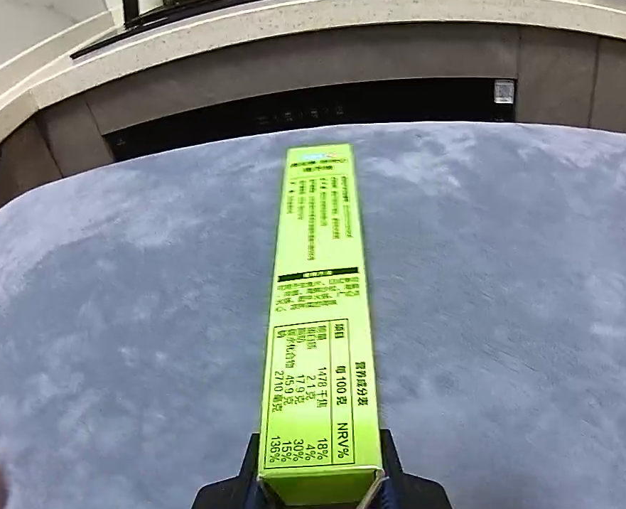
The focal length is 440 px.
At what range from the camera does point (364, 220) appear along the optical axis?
0.213 m

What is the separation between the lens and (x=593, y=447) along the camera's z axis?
0.360ft

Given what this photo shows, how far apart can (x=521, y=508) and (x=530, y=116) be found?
0.575 metres

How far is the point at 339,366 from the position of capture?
4.00 inches

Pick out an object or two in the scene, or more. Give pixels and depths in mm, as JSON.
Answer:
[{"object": "long green carton", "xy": [320, 316], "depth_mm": 115}, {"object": "kitchen counter", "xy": [391, 10], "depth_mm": 463}]

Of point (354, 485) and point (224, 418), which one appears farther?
point (224, 418)

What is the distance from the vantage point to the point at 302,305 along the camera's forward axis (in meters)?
0.119

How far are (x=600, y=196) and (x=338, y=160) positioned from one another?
152 mm

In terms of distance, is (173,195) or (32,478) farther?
(173,195)

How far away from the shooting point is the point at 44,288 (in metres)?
0.220

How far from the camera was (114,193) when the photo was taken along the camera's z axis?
28.7 cm

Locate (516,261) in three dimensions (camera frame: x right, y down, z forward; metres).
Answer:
(0.088, 0.000, 0.178)

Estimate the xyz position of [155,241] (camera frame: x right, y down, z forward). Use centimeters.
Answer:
(-8.5, -0.9, 22.9)

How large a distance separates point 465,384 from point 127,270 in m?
0.169

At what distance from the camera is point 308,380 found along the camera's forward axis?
100mm

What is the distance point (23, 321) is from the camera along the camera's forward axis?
0.201 m

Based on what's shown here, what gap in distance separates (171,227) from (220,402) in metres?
0.121
